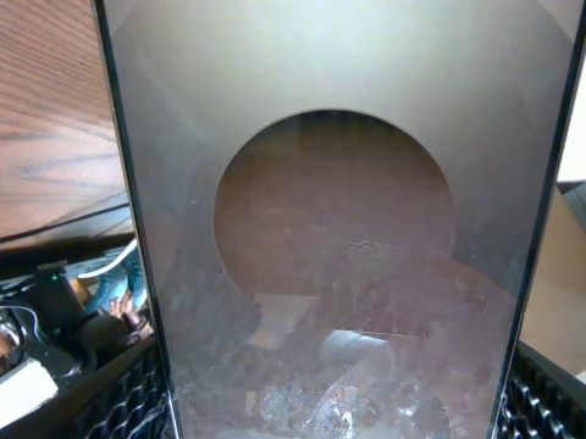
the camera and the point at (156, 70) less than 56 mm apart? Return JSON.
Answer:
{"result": false}
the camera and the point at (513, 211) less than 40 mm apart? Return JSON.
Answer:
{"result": false}
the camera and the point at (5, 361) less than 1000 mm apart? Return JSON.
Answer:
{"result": true}
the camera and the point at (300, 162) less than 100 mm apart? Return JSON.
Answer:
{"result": true}
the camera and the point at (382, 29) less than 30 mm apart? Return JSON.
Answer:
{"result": false}
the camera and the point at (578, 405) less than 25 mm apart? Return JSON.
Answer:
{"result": false}
